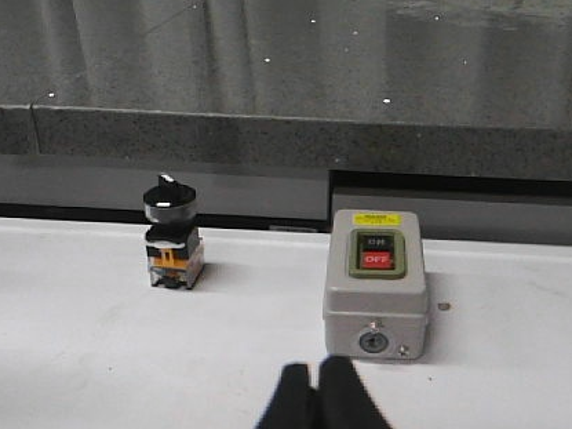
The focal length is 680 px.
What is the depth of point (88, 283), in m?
0.474
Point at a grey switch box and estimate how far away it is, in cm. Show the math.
Position in the image: (375, 308)
Edge pixels: (326, 283), (427, 286)
Span in pixels = sqrt((427 - 326)^2 + (286 - 283)^2) = 101 px
Actual span: about 5.6 cm
Distance = focal length * actual span / span in pixels = 680 * 5.6 / 101 = 37.7 cm
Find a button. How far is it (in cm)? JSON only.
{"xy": [375, 260], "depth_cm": 39.9}
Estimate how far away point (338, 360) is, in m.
0.111
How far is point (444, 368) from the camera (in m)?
0.394
